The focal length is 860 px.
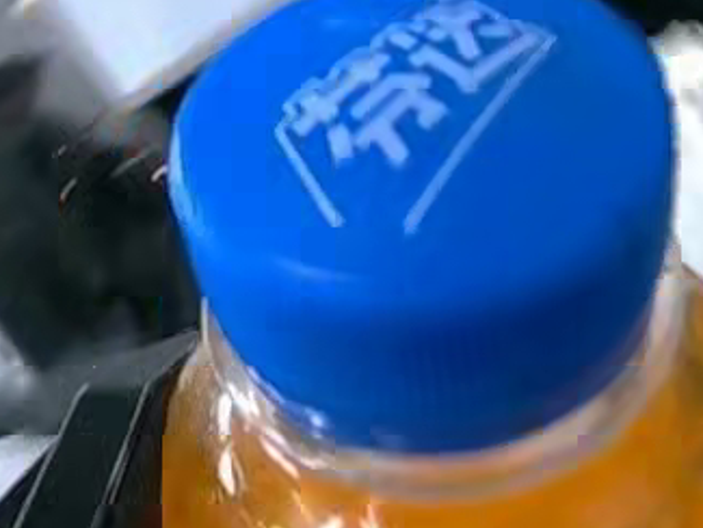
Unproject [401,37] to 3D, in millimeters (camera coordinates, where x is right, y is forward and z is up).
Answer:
(4, 62, 16)

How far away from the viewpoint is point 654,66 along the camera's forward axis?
0.061m

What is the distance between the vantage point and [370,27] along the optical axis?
0.207 ft

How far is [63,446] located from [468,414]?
1.36 inches

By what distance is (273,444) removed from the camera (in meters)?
0.062

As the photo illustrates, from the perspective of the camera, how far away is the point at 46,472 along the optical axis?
2.64 inches

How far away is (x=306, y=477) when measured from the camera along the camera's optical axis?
0.201 feet

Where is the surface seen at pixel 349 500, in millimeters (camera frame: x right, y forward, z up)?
(0, 61, -17)

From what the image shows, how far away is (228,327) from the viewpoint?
0.188 ft

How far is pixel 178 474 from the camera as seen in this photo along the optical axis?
0.224 feet

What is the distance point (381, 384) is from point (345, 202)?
12mm

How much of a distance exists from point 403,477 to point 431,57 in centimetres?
2.9

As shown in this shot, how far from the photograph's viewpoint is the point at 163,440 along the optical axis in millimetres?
71

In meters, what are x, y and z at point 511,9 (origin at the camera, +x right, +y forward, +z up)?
(0.012, 0.062, 0.019)

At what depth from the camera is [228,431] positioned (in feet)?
0.212
